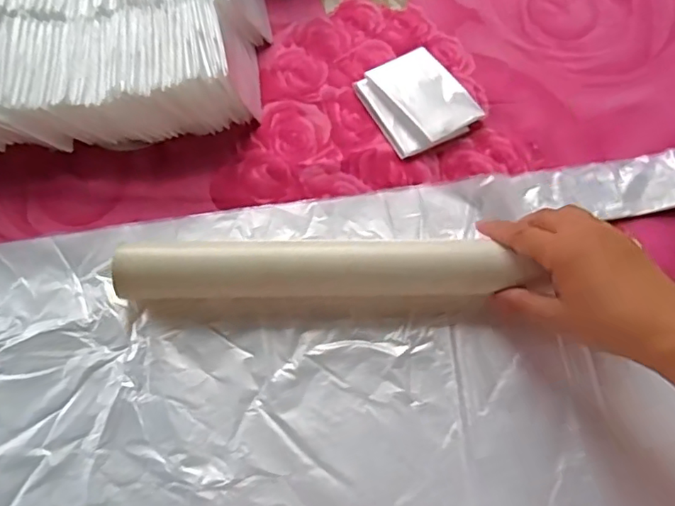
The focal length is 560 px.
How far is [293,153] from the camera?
44.8 centimetres

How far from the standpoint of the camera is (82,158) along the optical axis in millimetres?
441

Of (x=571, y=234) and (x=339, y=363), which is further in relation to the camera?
(x=339, y=363)

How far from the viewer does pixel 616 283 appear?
1.059ft

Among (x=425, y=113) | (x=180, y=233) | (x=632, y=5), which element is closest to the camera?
(x=180, y=233)

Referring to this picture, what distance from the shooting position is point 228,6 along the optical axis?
44.7 centimetres

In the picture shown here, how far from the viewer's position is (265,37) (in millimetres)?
491

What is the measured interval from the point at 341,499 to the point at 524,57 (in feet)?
1.310

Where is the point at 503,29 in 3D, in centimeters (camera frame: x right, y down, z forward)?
(15.3, -20.7, 51.7)

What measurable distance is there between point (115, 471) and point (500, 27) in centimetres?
48.2

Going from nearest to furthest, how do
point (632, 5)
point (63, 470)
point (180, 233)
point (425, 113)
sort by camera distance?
point (63, 470), point (180, 233), point (425, 113), point (632, 5)

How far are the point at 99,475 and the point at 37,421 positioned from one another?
5.6 cm

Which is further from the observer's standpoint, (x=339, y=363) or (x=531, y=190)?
(x=531, y=190)

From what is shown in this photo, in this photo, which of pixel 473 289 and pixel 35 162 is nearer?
pixel 473 289

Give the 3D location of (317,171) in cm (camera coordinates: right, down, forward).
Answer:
(-1.6, -6.4, 44.2)

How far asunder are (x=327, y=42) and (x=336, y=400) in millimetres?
314

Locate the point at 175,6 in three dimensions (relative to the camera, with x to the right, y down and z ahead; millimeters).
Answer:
(-125, -190, 431)

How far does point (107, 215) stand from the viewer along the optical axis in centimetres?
42.3

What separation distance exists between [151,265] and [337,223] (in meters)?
0.139

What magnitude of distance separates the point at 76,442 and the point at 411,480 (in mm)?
214

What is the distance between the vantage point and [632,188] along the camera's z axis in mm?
441

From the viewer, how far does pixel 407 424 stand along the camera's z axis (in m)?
0.369

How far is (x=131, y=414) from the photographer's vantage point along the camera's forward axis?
0.362 metres
